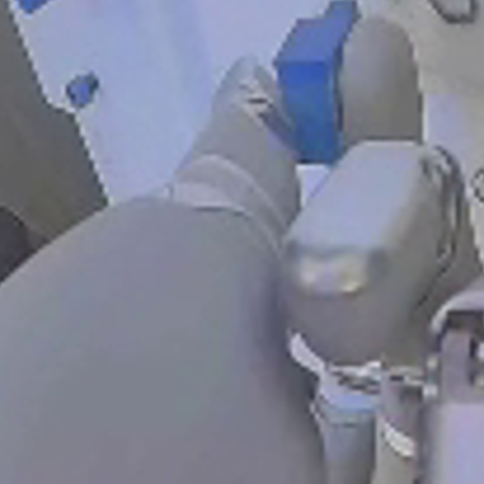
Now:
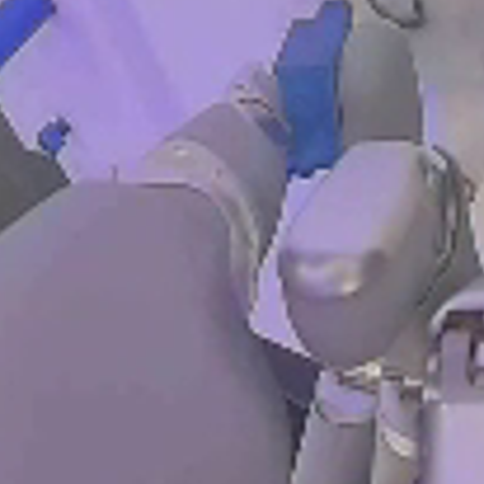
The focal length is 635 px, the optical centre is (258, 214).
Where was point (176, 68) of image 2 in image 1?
[218, 39]
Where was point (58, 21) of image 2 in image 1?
out of view
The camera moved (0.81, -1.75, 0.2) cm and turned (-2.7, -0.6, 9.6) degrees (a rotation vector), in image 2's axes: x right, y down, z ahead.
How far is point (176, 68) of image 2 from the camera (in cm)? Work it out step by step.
In image 1: (218, 39)
Lens distortion: too large to triangulate
Depth by eye ≈ 23.0 cm
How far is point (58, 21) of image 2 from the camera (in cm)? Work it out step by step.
In image 1: out of view, so can't triangulate
Depth by eye ≈ 23.8 cm
